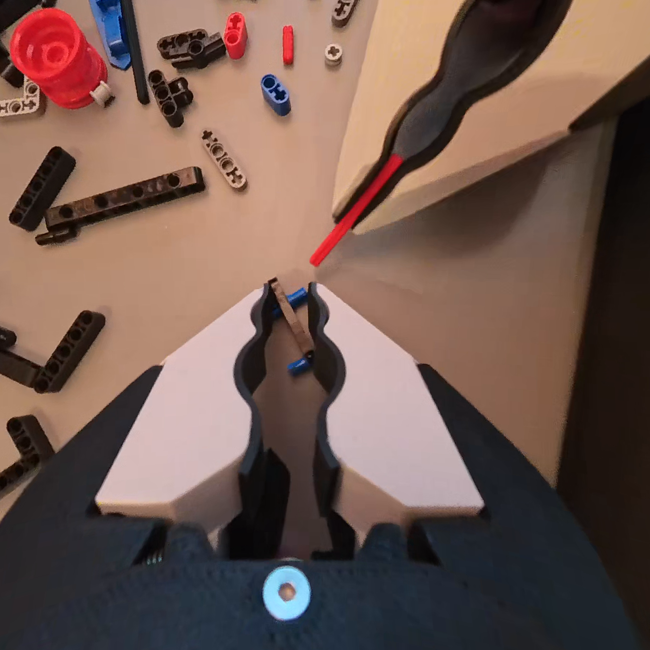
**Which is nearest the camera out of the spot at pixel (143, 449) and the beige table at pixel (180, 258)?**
the spot at pixel (143, 449)

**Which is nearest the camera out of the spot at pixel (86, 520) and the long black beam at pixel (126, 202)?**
the spot at pixel (86, 520)

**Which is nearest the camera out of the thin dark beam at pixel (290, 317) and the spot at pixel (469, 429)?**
the spot at pixel (469, 429)

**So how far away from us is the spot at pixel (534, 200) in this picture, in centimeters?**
about 15.8 centimeters

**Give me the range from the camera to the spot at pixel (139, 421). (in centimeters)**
about 7.5 centimeters

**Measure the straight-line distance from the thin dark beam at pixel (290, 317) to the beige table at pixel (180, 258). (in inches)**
about 2.1 inches

